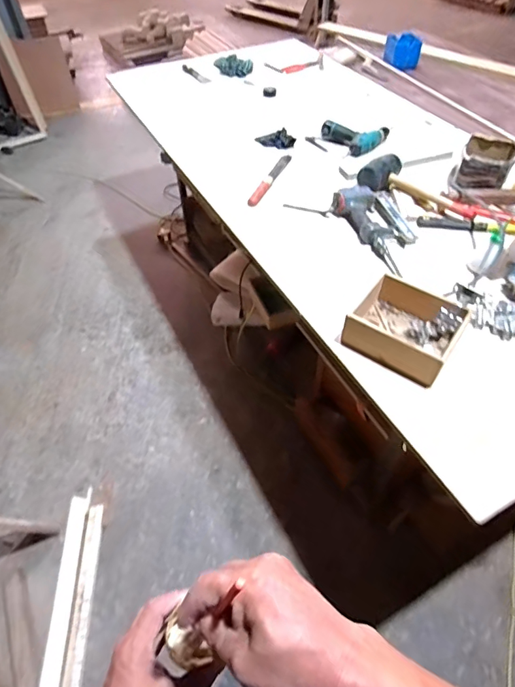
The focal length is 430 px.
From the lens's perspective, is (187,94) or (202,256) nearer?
(187,94)

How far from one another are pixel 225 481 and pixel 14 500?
2.301 ft

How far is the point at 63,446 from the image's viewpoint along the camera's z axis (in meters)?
1.561

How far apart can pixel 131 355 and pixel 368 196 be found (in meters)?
1.159

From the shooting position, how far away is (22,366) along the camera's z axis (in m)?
1.759

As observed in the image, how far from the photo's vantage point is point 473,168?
118.5 cm

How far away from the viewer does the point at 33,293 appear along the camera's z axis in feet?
6.629

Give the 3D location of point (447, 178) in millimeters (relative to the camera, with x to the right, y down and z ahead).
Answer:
(564, -490, 1278)

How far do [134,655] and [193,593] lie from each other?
0.147 meters

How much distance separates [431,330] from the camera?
0.910 m

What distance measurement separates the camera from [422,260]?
106.9cm

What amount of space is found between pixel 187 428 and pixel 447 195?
45.87 inches

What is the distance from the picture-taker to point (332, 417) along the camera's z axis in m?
1.392

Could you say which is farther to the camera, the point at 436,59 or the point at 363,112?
the point at 436,59

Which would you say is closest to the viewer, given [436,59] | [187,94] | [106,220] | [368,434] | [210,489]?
[368,434]

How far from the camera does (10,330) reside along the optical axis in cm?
189.0

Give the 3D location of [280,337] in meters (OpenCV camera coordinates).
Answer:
(0.091, -0.022, 1.683)

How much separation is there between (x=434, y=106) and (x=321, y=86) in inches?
17.45

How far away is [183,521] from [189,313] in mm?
897

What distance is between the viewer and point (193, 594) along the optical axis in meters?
0.320

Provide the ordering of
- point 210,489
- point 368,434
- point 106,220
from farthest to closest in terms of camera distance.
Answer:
point 106,220 → point 210,489 → point 368,434

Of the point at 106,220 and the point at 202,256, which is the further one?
the point at 106,220

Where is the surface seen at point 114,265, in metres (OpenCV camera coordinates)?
(-0.702, -0.384, 2.118)
